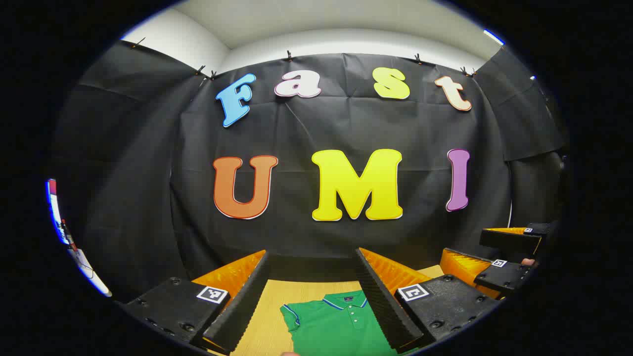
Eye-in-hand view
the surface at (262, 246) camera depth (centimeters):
55.3
